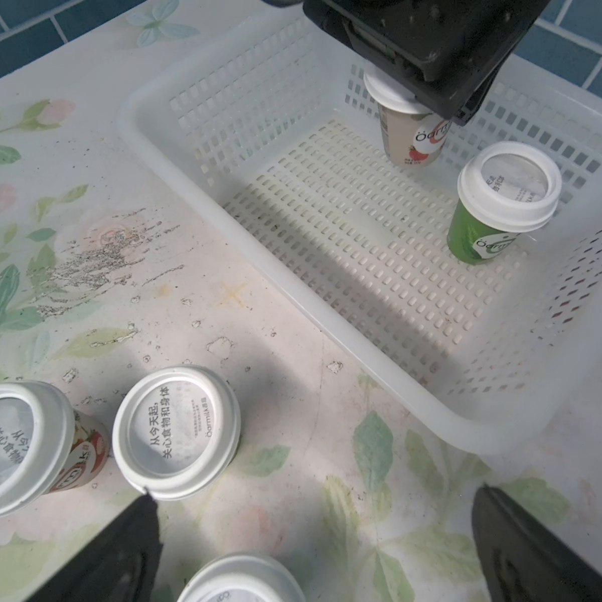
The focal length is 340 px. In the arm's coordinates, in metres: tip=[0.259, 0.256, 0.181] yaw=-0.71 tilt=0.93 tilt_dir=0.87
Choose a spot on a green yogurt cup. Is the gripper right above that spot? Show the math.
Green yogurt cup: pixel (501, 203)
Going straight down, the gripper lands at: (313, 498)
Offset right in the picture ≈ 0.133 m
Offset up in the picture ≈ 0.174 m
Picture right, in the arm's axes = (cos(yaw), sin(yaw)) = (cos(-0.71), sin(-0.71)) = (0.758, -0.652)
Picture up, in the arm's axes = (-sin(yaw), cos(yaw)) = (0.652, 0.758)
Move = offset right × picture right + offset up × picture up = 0.133 × (0.758, -0.652) + 0.174 × (0.652, 0.758) = (0.214, 0.045) m
Target = tip + move = (0.259, 0.256) + (0.214, 0.045) = (0.473, 0.301) m
Distance to move = √(0.214² + 0.045²) = 0.219 m
Lined up (within 0.02 m)? 0.219 ≥ 0.02, so no
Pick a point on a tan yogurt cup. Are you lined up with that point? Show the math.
Tan yogurt cup: pixel (413, 135)
Going straight down, the gripper lands at: (313, 498)
Offset right in the picture ≈ 0.068 m
Offset up in the picture ≈ 0.206 m
Picture right, in the arm's axes = (cos(yaw), sin(yaw)) = (cos(-0.71), sin(-0.71)) = (0.758, -0.652)
Picture up, in the arm's axes = (-sin(yaw), cos(yaw)) = (0.652, 0.758)
Move = offset right × picture right + offset up × picture up = 0.068 × (0.758, -0.652) + 0.206 × (0.652, 0.758) = (0.186, 0.112) m
Target = tip + move = (0.259, 0.256) + (0.186, 0.112) = (0.445, 0.368) m
Distance to move = √(0.186² + 0.112²) = 0.217 m
Lined up (within 0.02 m)? 0.217 ≥ 0.02, so no
